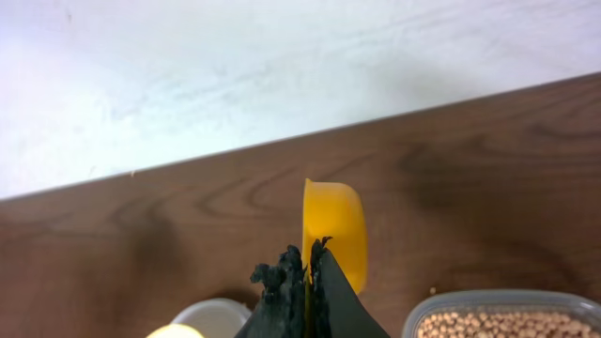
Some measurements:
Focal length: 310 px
**is the camera less than 200 mm away from the spot at (448,220)
Return a boolean.**
False

**At what distance from the camera does the spot at (322,152) appear (millimeters)? Number only.**
489

**Between the spot at (408,37) and the spot at (446,307), which is at greater depth?**
spot at (408,37)

**From this vantage point, how far off is the spot at (275,315) (millimeters)? Number only.**
63

**Find the depth of the spot at (84,21). In millimeters, please. Number only.**
359

**What depth does the camera see the spot at (511,272) at (millimeters)? Number only.**
317

